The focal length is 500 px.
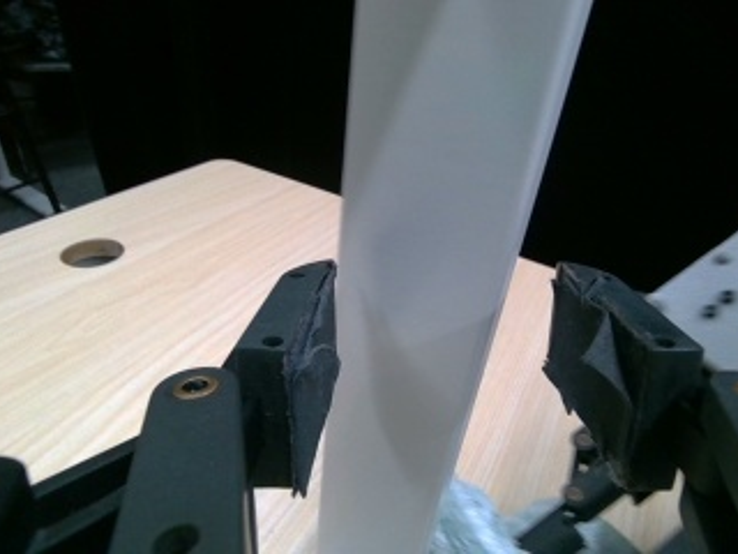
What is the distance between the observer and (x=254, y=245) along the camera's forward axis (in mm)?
493

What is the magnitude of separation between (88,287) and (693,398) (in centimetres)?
44.0

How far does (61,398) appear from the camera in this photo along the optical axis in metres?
0.320

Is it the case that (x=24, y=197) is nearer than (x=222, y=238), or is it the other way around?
(x=222, y=238)

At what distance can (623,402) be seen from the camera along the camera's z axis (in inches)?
2.95

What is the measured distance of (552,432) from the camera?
323mm

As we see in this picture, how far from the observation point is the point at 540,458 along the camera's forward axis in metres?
0.305

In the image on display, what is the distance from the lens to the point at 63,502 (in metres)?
0.064

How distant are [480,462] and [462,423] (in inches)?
6.64

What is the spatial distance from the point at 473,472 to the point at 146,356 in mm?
232

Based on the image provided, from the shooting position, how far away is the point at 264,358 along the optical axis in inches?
2.94

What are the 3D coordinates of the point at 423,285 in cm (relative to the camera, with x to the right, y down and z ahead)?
(1.4, 0.2, 13.1)

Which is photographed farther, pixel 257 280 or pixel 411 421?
pixel 257 280

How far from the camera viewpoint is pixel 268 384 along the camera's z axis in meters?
0.076

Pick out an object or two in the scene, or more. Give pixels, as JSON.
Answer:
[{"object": "white lamp post", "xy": [434, 231]}]

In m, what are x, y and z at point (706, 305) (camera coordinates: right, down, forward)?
(0.103, 0.009, 0.146)

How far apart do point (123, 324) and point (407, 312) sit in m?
0.313

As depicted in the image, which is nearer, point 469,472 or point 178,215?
point 469,472
